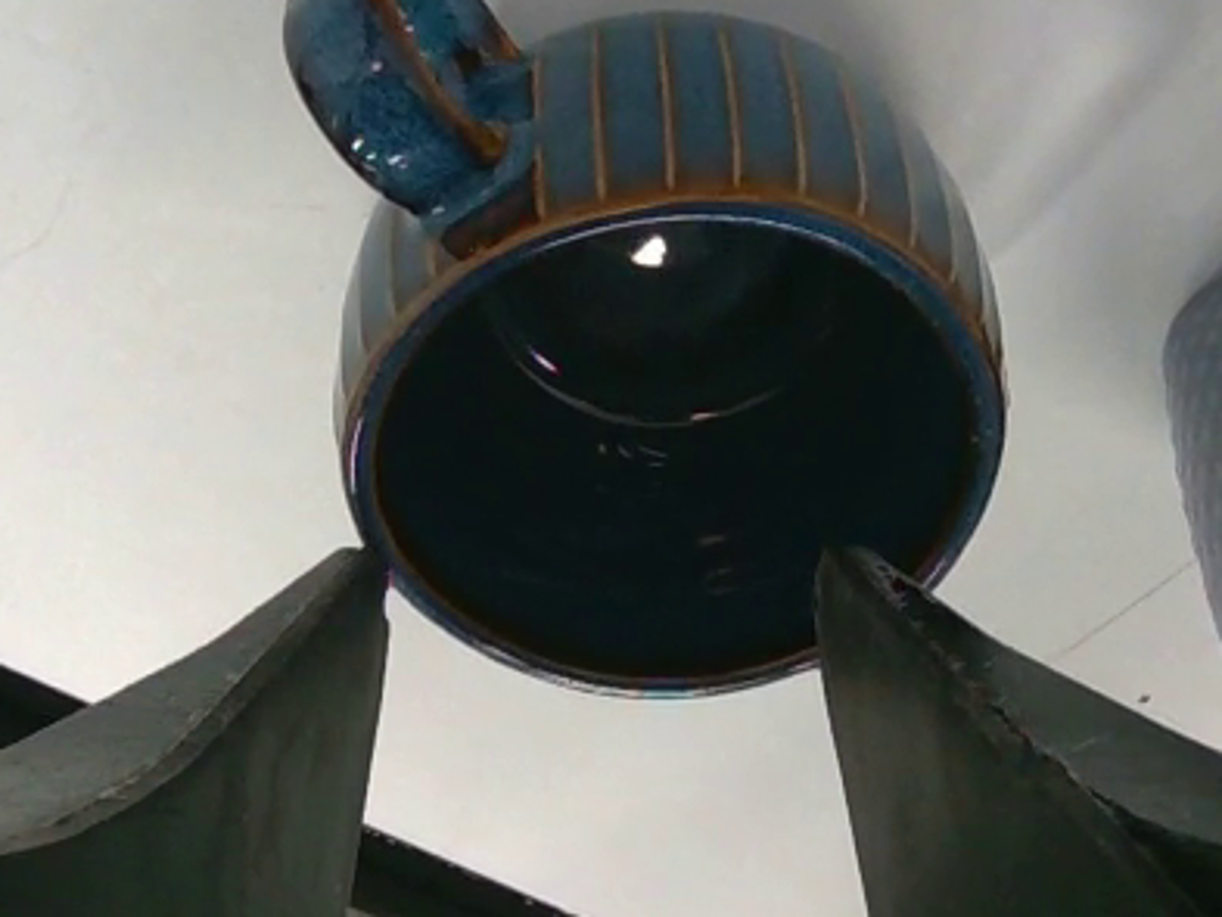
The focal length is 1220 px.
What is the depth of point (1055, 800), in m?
0.073
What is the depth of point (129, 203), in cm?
18.9
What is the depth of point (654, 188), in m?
0.121
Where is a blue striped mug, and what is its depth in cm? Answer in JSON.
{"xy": [673, 346], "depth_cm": 19.3}
